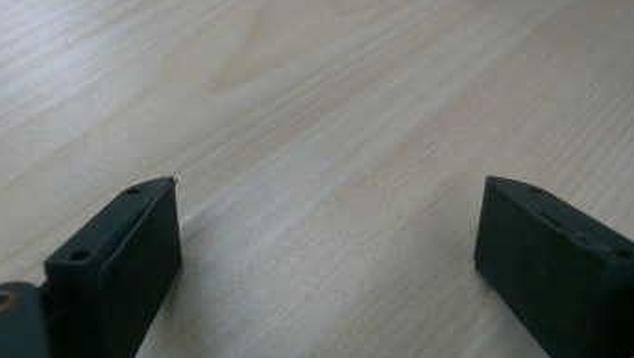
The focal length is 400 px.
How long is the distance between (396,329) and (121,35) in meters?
0.131

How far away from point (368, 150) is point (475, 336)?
0.184 feet

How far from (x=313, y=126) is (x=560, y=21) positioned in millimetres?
107

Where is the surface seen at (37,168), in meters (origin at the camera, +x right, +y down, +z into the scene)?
(-0.081, -0.003, 0.111)

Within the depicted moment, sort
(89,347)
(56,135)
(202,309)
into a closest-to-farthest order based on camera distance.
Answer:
(89,347)
(202,309)
(56,135)

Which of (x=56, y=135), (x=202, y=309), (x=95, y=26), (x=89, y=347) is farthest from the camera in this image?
(x=95, y=26)

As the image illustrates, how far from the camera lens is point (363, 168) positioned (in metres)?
0.117

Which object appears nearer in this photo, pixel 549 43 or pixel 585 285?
pixel 585 285

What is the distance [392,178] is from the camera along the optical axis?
4.58 inches

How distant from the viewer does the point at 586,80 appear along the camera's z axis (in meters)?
0.139

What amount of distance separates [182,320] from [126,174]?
45 mm

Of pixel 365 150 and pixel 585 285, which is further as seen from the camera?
pixel 365 150

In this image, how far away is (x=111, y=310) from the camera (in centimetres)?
6.1

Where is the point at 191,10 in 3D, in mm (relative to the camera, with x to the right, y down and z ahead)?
(-47, -63, 146)

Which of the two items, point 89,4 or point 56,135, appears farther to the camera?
point 89,4

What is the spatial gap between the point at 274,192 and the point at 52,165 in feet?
0.214

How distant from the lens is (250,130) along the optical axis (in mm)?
122

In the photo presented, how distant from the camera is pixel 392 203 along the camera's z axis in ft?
0.369

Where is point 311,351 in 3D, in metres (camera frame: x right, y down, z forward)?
(-0.001, 0.040, 0.093)

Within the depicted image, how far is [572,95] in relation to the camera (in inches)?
5.33

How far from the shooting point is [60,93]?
0.125 meters

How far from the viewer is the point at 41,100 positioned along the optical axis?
0.404 feet

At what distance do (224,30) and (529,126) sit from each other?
107 millimetres
